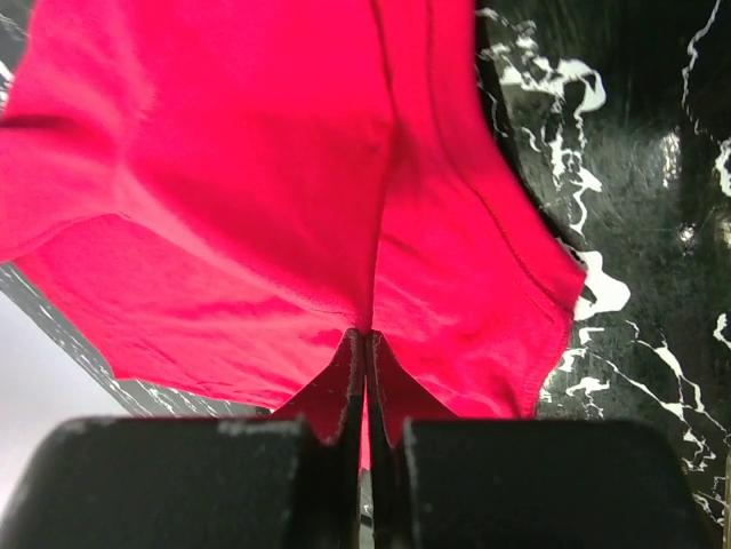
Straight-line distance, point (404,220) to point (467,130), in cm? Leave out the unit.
5.1
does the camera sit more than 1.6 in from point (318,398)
Yes
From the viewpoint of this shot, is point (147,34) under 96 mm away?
No
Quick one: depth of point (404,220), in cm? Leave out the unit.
19.5
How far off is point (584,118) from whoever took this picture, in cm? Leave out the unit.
13.8
